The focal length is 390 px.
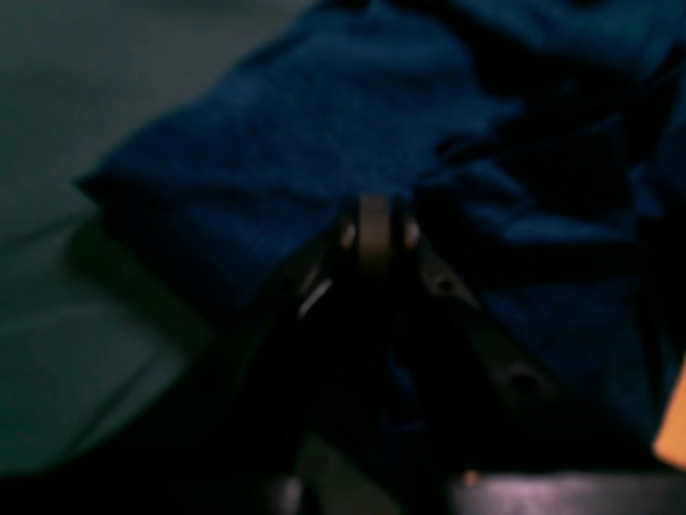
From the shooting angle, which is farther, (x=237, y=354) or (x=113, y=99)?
(x=113, y=99)

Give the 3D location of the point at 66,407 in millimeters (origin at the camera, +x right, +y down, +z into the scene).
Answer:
(-70, 38, 104)

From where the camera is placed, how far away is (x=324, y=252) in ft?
0.315

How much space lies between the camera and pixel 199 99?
0.406 ft

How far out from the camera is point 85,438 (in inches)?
4.10

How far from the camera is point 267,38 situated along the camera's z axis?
13.6 centimetres

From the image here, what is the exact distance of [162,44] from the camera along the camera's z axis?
124 mm

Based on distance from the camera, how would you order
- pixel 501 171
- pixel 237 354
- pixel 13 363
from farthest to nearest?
pixel 501 171 > pixel 13 363 > pixel 237 354

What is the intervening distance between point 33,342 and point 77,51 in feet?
0.268

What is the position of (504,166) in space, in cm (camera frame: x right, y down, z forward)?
(6.3, -3.5, 14.6)

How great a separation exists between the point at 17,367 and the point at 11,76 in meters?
0.077

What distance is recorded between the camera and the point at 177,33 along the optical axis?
0.126 m

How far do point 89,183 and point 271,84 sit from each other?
61mm

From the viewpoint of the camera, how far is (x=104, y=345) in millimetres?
108

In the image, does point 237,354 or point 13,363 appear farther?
point 13,363

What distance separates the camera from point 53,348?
10.5 centimetres

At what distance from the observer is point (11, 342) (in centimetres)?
10.3

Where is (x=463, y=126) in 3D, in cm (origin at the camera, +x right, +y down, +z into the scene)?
(4.7, -5.1, 14.8)

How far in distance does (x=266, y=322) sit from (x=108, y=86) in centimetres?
9.2

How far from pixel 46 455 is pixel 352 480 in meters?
0.082

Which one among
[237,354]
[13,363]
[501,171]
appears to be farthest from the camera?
[501,171]

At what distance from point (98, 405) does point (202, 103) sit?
0.294ft
